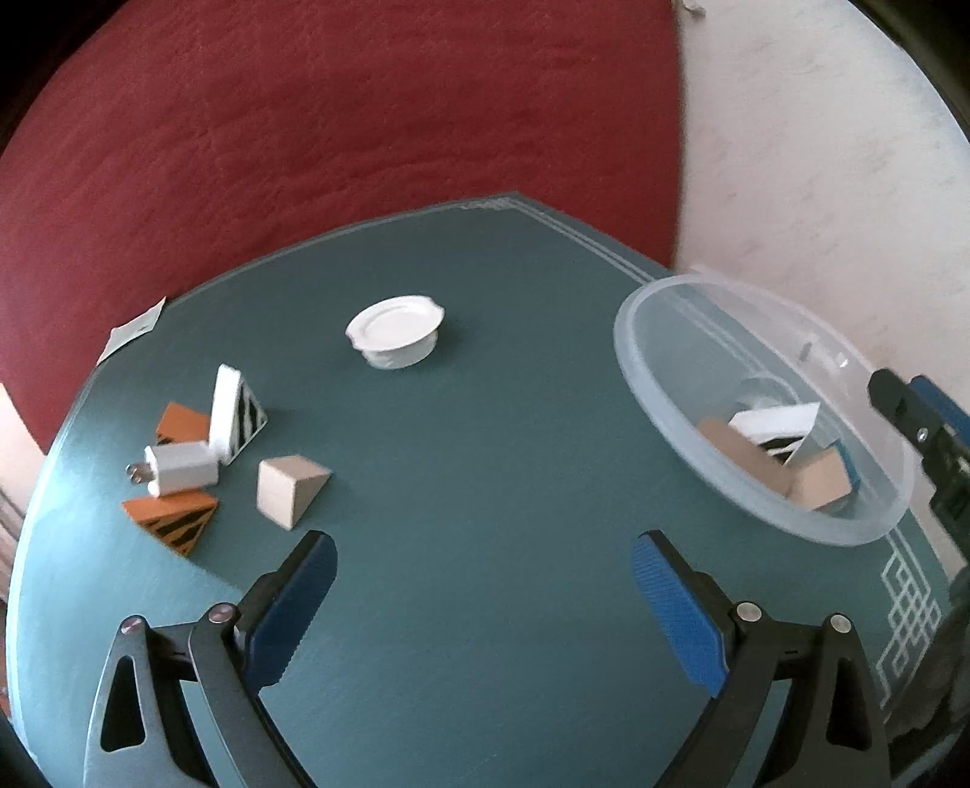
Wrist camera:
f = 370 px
**In a list sorted by decreasing x-coordinate, would an object exactly at the image centre come before or after the red padded backing at pixel 204,193?**
before

**For someone facing the lens head-on, which arm, right or left, could reach the red padded backing at pixel 204,193 without crossing their body?**
right

